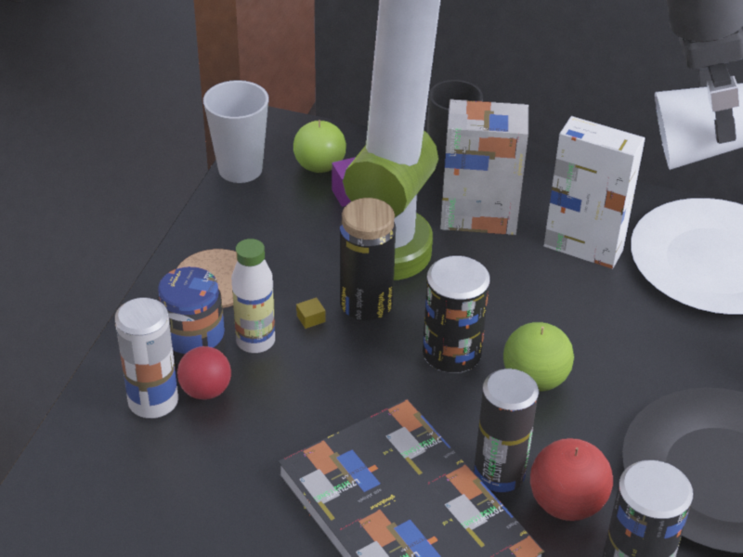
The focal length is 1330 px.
- So how far away from us is the jar seen at column 192, row 310 in this picture?
- approximately 1.4m
- depth from camera for the block seen at column 310, row 313
- approximately 1.5m
- What's the length of the vector from point column 312, row 27 to the bottle seen at column 253, row 298?
- approximately 1.8m
- Depth of point column 583, row 392 from the viewer?
- approximately 1.5m
- camera to the bottle seen at column 253, row 298 longer than camera to point column 560, row 49? Yes or no?
- no
- Checking: how far is the can seen at column 147, row 357 from my camera right now?
- approximately 1.3m
- Let me check the distance from the block seen at column 310, row 313 to the can seen at column 147, row 357.
- approximately 0.2m
